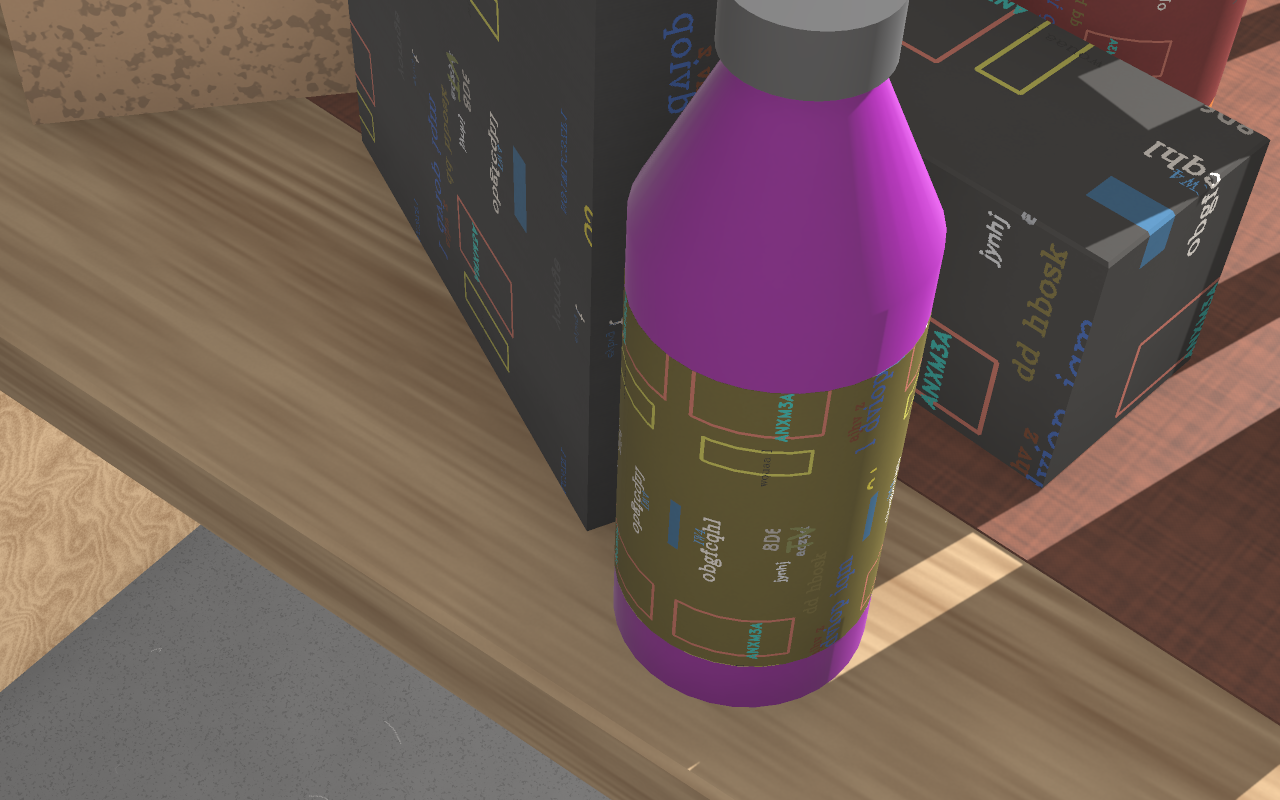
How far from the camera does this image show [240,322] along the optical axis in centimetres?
44.9

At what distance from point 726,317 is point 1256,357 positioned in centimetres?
21.2

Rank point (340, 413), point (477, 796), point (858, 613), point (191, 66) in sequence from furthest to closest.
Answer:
point (477, 796), point (191, 66), point (340, 413), point (858, 613)

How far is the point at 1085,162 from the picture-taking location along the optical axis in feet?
1.277

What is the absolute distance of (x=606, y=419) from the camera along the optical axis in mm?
380

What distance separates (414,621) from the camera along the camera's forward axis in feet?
1.302

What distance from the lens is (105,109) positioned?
19.74 inches

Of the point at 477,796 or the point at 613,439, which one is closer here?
the point at 613,439

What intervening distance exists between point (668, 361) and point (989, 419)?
0.133 meters

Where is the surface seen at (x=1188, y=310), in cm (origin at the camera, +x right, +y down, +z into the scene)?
(13.1, -2.1, 42.5)

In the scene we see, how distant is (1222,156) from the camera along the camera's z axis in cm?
39.2

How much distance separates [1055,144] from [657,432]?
0.418 feet

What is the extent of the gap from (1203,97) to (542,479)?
19.4 cm

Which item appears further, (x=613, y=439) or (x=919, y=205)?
(x=613, y=439)

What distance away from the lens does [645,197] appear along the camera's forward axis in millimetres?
305

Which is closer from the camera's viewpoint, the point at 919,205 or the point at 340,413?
the point at 919,205

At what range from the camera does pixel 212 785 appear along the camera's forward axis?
121.5 centimetres

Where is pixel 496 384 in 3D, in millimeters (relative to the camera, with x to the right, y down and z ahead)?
(-35, -4, 437)

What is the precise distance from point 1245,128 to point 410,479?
0.207 m

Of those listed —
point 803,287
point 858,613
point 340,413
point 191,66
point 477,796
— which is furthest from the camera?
point 477,796

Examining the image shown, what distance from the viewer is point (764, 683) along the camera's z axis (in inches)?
14.52

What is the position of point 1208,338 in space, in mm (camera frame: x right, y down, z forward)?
(146, -16, 456)

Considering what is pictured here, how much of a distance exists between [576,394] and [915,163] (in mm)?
108
